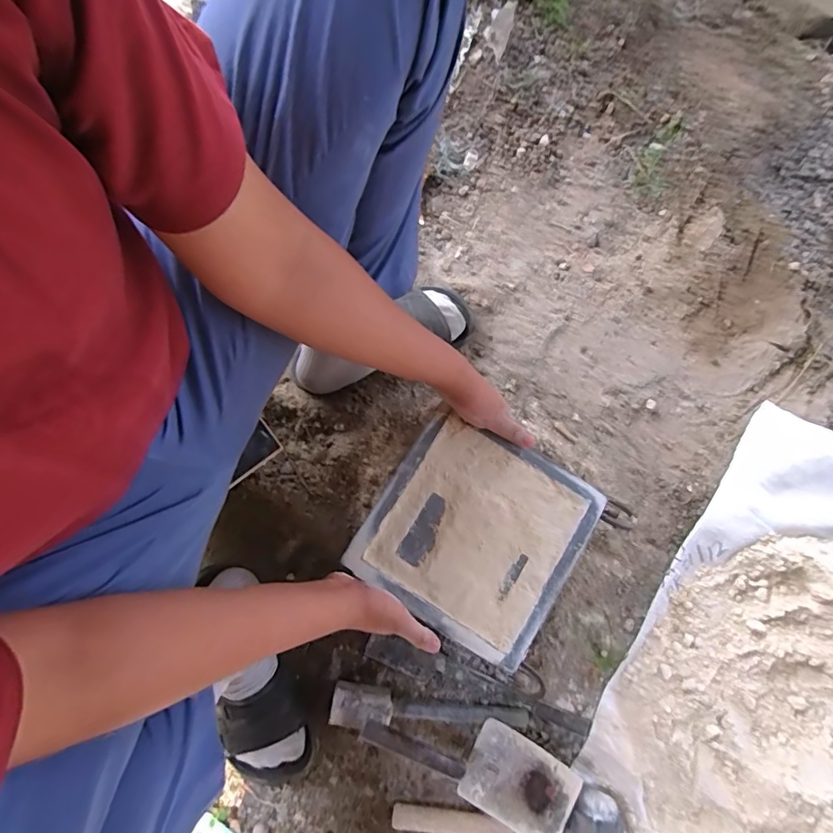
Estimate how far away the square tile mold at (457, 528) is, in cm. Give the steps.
Opposite edges: (386, 484), (562, 589)
Real size parallel to the image plane: about 24.8 cm
Apparent size = sqrt((562 - 386)^2 + (589 - 484)^2) = 205 px
Focal length: about 470 px
Distance = focal length * real size / apparent size = 470 * 24.8 / 205 = 56.9 cm
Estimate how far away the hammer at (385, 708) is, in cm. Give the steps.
Opposite edges: (332, 699), (526, 728)
Real size parallel to the image plane: about 25.9 cm
Apparent size = sqrt((526 - 332)^2 + (728 - 699)^2) = 196 px
Distance = focal length * real size / apparent size = 470 * 25.9 / 196 = 62.1 cm
